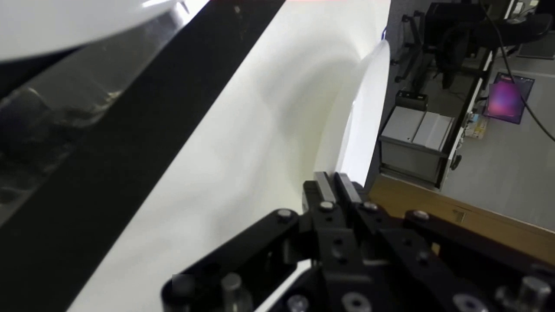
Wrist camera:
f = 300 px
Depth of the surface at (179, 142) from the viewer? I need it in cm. 12.6 cm or so.
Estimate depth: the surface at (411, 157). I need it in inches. Maybe 126.8 in.
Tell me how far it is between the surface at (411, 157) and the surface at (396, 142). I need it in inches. Looks like 10.3 in.
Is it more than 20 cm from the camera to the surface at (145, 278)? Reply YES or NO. NO
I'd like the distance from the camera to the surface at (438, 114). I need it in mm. Roughly 3040 mm from the viewpoint.
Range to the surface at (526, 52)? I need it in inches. I'd estimate 120.1 in.
